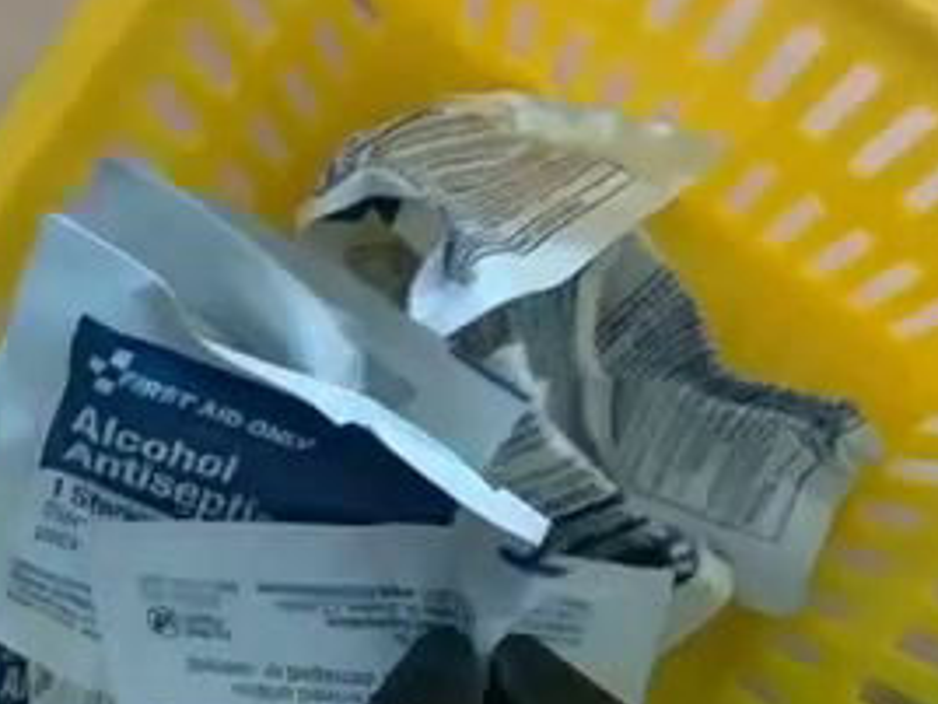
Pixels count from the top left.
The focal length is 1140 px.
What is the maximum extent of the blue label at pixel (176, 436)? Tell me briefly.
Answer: The estimate for the length of the blue label at pixel (176, 436) is 0.04 m.
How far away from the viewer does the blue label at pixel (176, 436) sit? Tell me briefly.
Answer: The blue label at pixel (176, 436) has a depth from the camera of 0.12 m.
